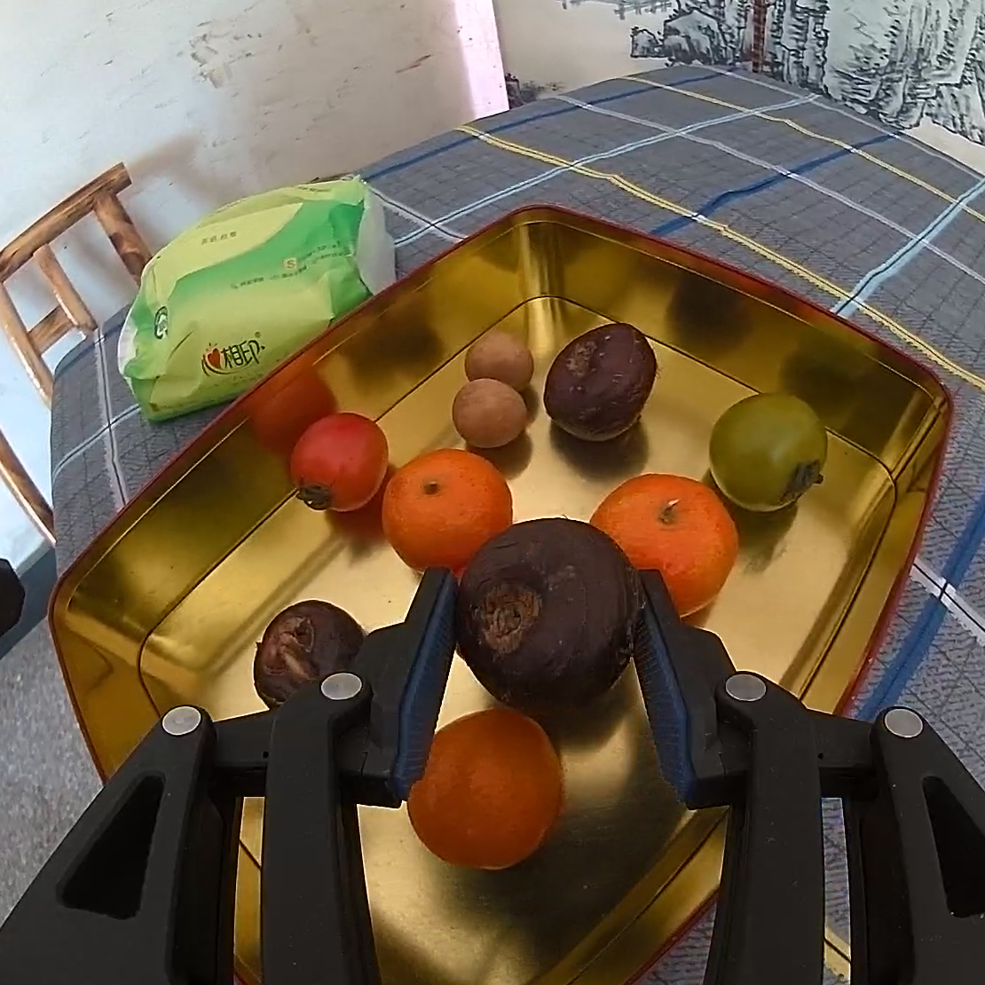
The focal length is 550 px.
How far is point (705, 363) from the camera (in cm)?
20.8
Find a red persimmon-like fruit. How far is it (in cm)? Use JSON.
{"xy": [341, 460], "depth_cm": 16.3}
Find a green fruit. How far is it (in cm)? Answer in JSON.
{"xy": [769, 450], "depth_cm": 14.7}
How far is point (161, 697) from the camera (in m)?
0.14
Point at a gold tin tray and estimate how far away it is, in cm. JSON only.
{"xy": [122, 549], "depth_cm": 13.2}
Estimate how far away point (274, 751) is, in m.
0.06
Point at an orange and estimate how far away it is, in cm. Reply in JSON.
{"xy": [487, 789], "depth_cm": 9.6}
